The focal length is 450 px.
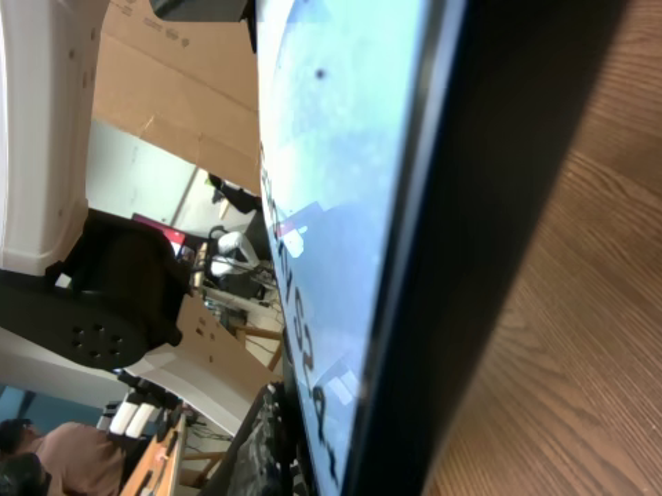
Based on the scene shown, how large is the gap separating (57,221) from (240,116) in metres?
0.687

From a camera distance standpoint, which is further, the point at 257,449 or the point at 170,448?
the point at 170,448

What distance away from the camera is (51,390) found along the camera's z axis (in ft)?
14.707

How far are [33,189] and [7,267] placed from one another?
58mm

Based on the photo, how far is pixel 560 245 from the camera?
18.00 inches

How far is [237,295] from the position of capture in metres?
3.611

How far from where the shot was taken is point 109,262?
29.0cm

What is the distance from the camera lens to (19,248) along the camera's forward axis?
250 millimetres

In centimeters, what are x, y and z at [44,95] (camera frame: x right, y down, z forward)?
(-13.6, -7.2, 20.5)

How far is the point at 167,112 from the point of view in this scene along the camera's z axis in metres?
0.863

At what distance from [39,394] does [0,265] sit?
5.199 metres

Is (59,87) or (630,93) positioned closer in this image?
(59,87)

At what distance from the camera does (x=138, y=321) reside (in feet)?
0.920

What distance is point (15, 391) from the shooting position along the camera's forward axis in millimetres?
4285

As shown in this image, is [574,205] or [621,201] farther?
[574,205]

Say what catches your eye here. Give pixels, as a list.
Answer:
- phone screen [331,207]

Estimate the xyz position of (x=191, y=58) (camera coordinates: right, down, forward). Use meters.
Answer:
(-0.262, -0.355, 0.824)

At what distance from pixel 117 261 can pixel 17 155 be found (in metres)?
0.093
